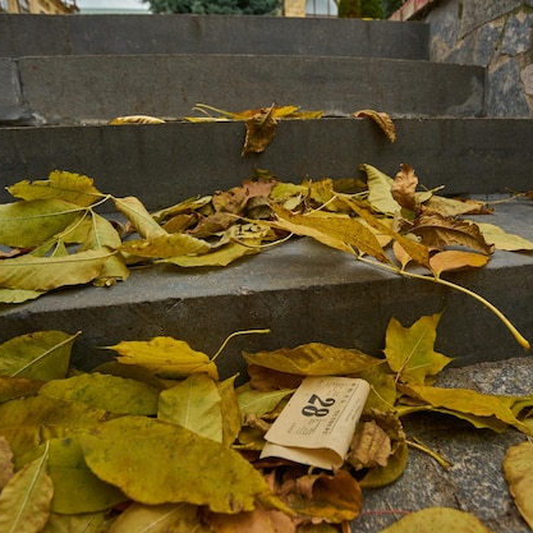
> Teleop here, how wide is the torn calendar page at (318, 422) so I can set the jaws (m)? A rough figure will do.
The torn calendar page at (318, 422): about 0.06 m.
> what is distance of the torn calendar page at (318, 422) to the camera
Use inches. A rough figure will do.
16 in, roughly.
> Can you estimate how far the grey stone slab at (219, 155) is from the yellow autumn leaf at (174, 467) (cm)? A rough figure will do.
About 57 cm apart.
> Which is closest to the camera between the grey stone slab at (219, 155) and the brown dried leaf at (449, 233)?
It's the brown dried leaf.
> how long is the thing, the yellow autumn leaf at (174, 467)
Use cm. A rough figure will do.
About 14 cm, I think.
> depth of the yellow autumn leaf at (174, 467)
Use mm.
It's about 344 mm away.
